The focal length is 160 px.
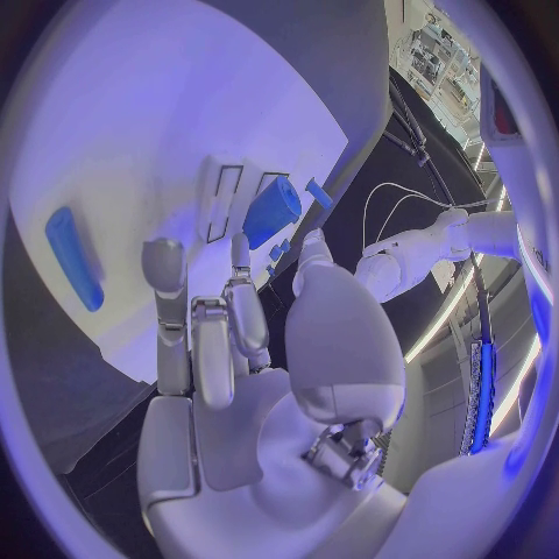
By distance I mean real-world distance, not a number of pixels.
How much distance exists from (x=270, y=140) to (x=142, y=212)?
103 mm

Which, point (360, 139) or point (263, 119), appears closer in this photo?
point (263, 119)

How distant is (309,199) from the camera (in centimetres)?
27.8

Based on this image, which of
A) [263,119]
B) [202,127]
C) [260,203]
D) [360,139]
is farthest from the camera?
[360,139]

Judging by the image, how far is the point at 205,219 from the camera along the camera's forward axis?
107 millimetres

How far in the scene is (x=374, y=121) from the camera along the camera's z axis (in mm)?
273

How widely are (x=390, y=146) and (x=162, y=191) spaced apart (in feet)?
2.586

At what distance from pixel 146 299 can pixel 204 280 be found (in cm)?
7.1

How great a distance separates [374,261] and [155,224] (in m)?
0.354

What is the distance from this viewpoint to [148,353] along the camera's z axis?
161 millimetres

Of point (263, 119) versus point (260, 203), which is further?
point (260, 203)

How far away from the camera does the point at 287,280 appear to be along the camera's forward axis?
1081 millimetres

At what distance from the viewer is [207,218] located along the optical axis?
10.6 centimetres

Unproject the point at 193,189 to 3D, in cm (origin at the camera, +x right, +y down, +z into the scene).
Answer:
(-5.2, -4.6, 8.8)

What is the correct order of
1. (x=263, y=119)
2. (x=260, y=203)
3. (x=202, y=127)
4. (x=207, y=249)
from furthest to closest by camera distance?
(x=207, y=249)
(x=260, y=203)
(x=263, y=119)
(x=202, y=127)

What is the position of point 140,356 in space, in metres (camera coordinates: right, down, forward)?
(-0.170, 0.080, 0.148)

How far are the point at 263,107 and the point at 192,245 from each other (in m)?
0.101

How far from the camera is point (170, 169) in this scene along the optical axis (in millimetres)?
66

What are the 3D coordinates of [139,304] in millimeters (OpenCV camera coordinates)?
(-115, 17, 104)

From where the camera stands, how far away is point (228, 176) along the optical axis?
0.092m

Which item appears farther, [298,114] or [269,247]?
[269,247]

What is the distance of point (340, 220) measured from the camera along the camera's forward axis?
69.9cm

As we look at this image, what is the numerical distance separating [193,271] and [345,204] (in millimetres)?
713
